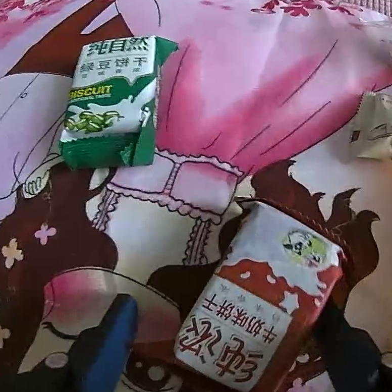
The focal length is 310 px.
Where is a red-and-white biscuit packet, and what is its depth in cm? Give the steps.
Position in the image: (263, 302)
Endpoints: (212, 276), (310, 332)
Span in pixels = sqrt((310 - 212)**2 + (332 - 276)**2) = 113 px
True span ~ 3.9 cm
Distance from the camera = focal length * true span / span in pixels = 310 * 3.9 / 113 = 10.7 cm
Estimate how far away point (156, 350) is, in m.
0.11
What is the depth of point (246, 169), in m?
0.14
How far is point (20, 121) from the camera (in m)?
0.14
